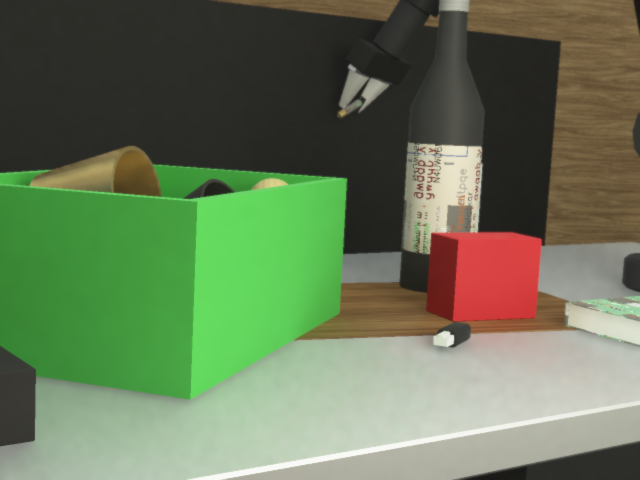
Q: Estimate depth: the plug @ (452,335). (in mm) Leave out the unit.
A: 771
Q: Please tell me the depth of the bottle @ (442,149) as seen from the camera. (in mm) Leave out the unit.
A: 985
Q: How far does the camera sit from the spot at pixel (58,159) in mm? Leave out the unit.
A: 1243
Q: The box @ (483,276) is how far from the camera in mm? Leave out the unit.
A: 873
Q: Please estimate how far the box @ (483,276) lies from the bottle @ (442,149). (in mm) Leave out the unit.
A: 167
